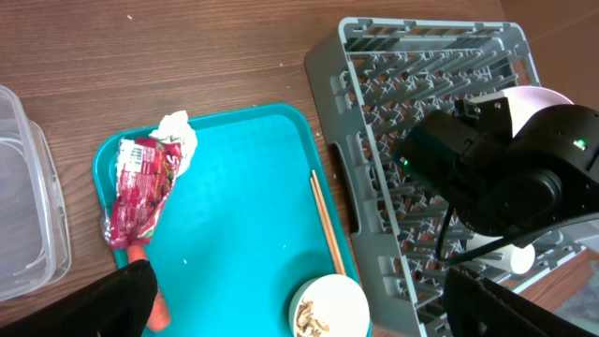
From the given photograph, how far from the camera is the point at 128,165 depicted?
366 mm

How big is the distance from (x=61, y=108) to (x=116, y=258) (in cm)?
19.8

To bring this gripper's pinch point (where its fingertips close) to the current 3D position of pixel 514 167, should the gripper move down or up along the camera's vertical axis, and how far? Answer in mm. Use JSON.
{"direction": "up", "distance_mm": 35}

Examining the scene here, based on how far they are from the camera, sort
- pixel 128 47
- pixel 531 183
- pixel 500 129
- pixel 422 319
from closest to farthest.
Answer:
pixel 531 183
pixel 500 129
pixel 128 47
pixel 422 319

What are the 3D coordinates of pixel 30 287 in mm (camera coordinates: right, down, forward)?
(-227, 100, 253)

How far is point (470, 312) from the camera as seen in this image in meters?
0.08

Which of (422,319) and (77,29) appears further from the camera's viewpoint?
(422,319)

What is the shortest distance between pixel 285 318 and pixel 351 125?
29.9 centimetres

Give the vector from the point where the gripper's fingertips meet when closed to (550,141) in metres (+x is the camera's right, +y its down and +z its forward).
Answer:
(0.181, -0.053, 0.121)

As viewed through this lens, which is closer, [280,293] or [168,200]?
[168,200]

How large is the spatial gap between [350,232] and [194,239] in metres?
0.25

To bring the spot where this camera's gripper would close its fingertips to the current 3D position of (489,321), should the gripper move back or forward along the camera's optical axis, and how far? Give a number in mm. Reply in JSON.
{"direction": "back", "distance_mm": 21}

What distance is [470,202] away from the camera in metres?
0.28

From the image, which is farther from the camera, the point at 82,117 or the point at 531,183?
the point at 82,117

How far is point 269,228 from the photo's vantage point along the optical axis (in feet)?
1.48

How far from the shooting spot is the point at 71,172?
364 mm

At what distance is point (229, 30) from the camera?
19.09 inches

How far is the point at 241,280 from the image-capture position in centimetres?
42.2

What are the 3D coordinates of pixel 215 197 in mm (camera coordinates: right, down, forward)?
(-119, 40, 426)

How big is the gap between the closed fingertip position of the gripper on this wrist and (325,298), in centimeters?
39.3

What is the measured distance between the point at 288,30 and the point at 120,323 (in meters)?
0.53

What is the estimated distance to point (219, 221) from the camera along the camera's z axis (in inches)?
16.67

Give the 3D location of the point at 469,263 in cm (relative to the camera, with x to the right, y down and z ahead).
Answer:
(32.5, 18.2, 58.1)

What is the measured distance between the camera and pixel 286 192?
0.47m

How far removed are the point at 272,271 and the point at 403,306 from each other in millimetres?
195

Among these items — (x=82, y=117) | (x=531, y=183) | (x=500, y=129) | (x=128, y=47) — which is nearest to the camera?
(x=531, y=183)
